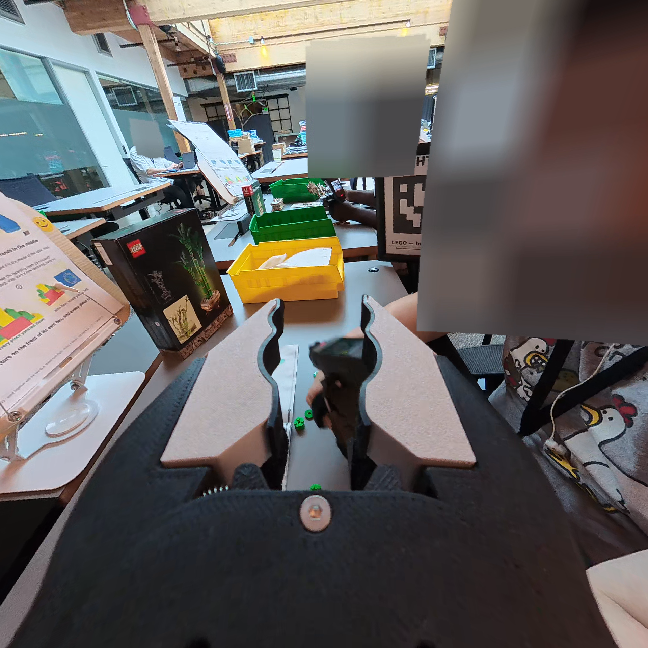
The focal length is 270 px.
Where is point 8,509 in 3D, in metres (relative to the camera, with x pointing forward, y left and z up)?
(0.363, 0.421, -0.248)

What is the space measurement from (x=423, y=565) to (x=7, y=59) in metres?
6.870

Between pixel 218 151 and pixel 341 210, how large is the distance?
0.826 meters

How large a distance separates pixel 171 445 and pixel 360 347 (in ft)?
0.664

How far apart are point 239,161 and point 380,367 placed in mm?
1800

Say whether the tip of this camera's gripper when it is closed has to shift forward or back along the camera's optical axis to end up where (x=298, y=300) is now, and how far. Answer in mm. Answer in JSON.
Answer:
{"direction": "forward", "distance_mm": 584}

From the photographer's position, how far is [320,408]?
1.062 feet

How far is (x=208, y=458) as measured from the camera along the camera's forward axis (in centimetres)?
6.3

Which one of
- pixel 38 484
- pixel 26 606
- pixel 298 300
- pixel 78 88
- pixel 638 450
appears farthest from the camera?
pixel 78 88

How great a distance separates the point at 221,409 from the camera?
0.075 metres

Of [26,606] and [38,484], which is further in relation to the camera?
[38,484]

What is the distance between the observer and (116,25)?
4672 millimetres

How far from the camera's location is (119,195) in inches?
93.39

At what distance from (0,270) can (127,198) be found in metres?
2.502

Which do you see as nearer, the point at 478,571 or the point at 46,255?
the point at 478,571

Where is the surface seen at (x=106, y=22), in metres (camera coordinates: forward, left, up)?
(4.677, 3.748, 5.188)

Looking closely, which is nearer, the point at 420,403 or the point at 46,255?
the point at 420,403

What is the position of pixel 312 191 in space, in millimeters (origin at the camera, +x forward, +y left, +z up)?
(1556, 69, 758)

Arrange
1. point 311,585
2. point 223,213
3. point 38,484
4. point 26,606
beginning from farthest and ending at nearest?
point 223,213, point 38,484, point 26,606, point 311,585

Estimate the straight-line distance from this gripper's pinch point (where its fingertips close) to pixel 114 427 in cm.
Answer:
50.7

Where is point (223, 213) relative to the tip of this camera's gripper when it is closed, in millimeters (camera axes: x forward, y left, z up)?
(1405, 575, 617)

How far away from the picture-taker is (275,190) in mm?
1632

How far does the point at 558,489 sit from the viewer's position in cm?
32.9

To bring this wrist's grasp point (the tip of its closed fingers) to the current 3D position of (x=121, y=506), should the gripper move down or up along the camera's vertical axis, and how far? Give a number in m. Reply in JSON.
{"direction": "down", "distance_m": 0.051}

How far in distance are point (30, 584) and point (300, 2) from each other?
22.666 ft

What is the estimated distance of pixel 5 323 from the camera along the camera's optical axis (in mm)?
344

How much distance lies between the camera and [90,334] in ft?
1.403
